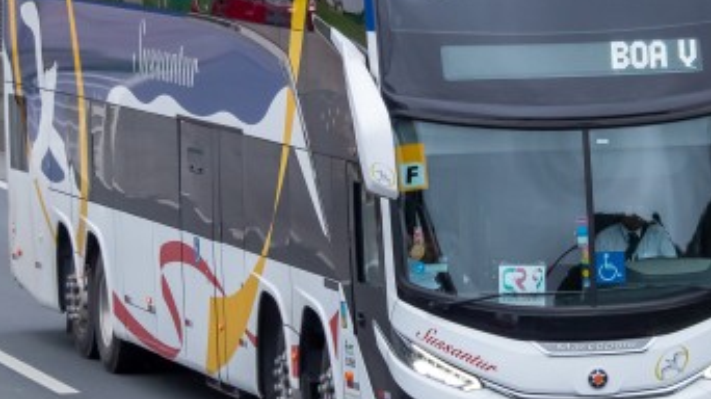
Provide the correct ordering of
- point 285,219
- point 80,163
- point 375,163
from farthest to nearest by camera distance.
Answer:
1. point 80,163
2. point 285,219
3. point 375,163

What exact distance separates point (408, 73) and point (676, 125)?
1514mm

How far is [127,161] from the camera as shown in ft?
62.0

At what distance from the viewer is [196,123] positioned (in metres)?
17.4

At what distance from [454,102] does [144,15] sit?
484 centimetres

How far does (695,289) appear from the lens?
14.2 m

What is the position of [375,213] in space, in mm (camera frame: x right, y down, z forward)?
(108, 74, 14330)

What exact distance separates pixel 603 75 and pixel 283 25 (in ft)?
8.10

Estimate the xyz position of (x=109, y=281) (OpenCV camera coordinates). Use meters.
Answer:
(-1.82, 0.61, 19.47)

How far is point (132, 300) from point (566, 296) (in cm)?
567

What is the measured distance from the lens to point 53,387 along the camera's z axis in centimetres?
1877

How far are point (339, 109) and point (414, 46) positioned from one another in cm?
87

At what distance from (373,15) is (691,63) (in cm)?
178

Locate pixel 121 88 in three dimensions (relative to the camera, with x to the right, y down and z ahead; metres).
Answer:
(-1.68, -0.80, 18.87)

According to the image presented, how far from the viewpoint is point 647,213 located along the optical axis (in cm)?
1421

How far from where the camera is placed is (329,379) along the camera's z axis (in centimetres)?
1529

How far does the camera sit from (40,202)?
21.3 m

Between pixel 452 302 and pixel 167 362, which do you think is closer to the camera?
pixel 452 302

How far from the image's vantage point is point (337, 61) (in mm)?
14790

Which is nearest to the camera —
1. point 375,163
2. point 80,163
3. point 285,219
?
point 375,163

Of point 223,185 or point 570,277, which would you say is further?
point 223,185

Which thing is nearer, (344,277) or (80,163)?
(344,277)

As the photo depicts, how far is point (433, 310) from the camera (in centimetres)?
1396
